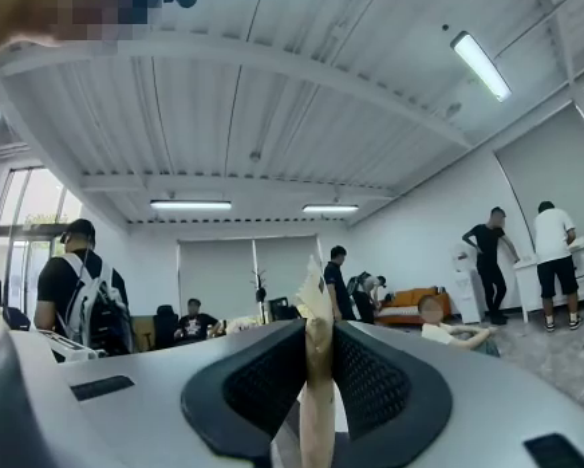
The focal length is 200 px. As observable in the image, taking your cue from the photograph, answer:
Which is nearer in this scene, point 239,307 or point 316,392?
point 316,392

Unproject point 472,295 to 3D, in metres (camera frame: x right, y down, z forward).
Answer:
(2.701, 1.002, 2.300)

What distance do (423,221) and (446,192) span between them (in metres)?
0.758

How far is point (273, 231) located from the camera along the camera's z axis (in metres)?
5.058

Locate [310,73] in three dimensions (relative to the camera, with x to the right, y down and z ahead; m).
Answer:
(0.107, -1.269, 1.317)

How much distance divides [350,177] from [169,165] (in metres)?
2.846

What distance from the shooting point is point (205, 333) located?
3.269m

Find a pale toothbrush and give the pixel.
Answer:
(316, 413)

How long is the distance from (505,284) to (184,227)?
6.015 meters

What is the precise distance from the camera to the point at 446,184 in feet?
9.867

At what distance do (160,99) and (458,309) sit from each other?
16.856 ft

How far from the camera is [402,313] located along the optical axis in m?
3.380

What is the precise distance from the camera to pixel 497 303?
76.07 inches

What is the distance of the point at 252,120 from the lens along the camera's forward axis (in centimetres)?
196.4

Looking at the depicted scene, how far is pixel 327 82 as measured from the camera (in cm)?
140.4

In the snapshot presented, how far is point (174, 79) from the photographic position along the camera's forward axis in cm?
137.3

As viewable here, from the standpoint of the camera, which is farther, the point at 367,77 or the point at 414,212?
the point at 414,212

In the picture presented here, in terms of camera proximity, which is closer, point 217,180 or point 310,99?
point 310,99
